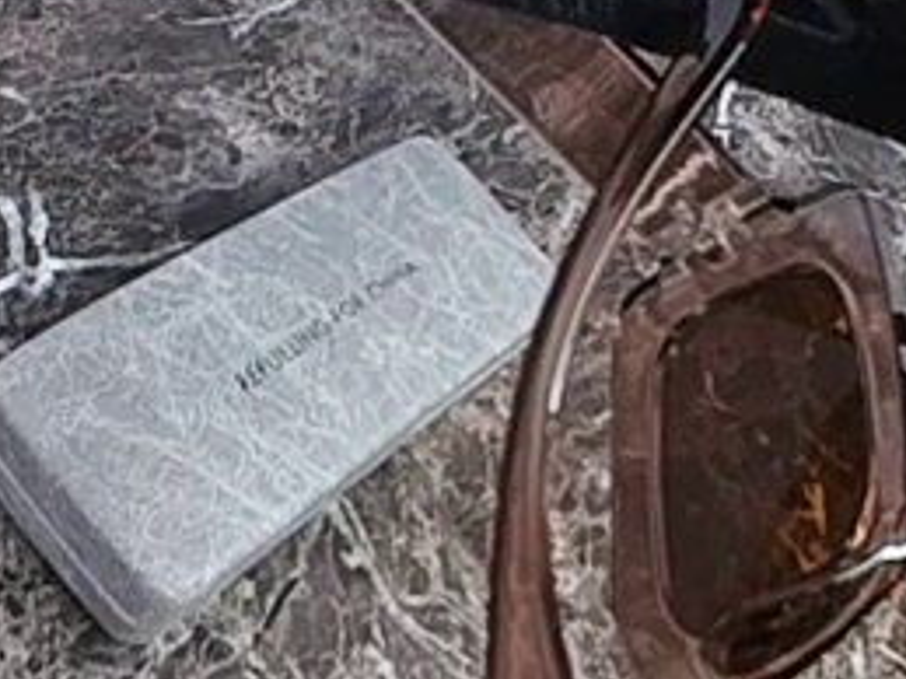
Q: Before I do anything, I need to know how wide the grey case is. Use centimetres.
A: 6.6 cm.
